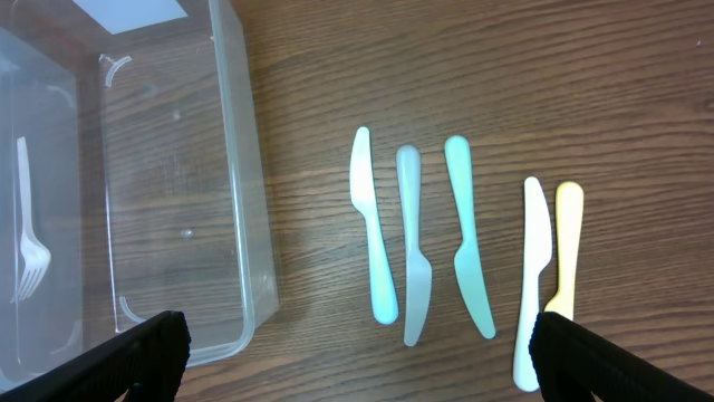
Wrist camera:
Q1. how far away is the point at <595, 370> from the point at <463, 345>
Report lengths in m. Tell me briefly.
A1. The point at <463, 345> and the point at <595, 370> sit about 0.256 m from each other.

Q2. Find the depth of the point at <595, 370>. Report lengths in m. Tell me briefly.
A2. From where the picture was taken, the point at <595, 370> is about 0.070 m away.

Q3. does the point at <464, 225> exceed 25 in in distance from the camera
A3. no

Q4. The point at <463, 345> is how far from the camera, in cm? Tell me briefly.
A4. From the viewpoint of this photo, the point at <463, 345> is 30.5 cm away.

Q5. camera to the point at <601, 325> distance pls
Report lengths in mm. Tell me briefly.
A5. The point at <601, 325> has a depth from the camera of 296 mm.

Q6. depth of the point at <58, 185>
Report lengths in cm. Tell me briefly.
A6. Measured from the camera, the point at <58, 185> is 36.6 cm away.

